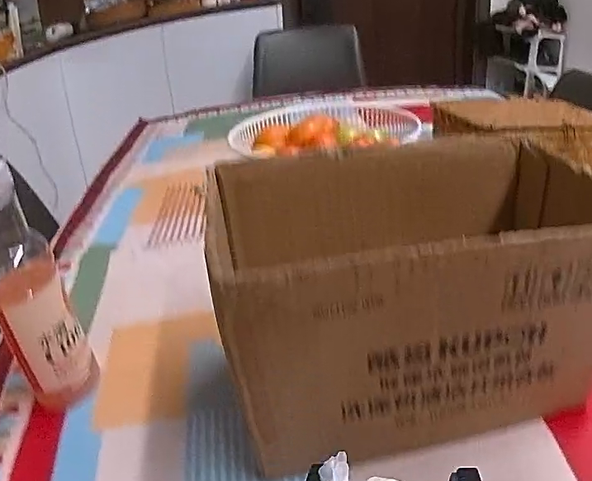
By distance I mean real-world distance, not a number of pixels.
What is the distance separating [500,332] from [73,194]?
1939mm

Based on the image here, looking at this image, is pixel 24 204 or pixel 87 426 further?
pixel 24 204

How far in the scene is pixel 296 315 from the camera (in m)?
0.223

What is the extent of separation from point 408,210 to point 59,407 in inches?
12.33

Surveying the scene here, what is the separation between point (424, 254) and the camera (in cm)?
21.6

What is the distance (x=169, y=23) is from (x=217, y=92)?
356 mm

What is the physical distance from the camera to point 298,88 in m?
1.706

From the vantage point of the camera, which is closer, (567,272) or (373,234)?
(567,272)

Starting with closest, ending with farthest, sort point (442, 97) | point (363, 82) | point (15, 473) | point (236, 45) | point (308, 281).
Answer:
point (308, 281) < point (15, 473) < point (442, 97) < point (363, 82) < point (236, 45)

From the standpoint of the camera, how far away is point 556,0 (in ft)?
6.450

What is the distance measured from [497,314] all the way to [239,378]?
0.436 ft

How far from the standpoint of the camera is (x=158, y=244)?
1.921 ft

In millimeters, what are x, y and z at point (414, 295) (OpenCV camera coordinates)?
(54, 25, 226)

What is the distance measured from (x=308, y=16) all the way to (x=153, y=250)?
205.0 cm

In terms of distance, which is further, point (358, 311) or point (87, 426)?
point (87, 426)

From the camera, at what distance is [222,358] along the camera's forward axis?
0.397 metres

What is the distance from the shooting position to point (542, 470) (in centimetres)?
26.2

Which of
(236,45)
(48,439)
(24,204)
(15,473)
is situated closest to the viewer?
(15,473)

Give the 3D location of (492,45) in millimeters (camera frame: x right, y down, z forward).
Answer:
(884, -989, 2212)

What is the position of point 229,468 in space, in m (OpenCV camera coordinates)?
(-0.047, 0.142, 0.300)

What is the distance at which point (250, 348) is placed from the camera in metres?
0.229

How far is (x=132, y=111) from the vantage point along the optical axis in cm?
196.6

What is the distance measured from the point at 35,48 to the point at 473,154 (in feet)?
6.216
